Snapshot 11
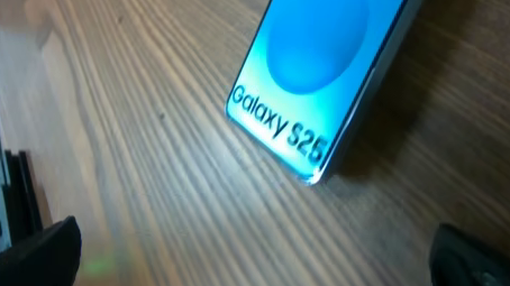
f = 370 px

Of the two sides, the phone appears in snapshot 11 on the right.
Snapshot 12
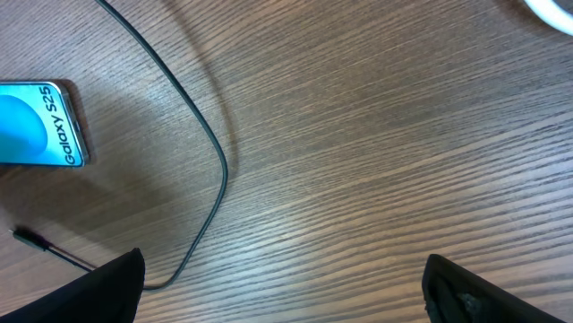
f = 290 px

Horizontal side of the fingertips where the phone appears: left
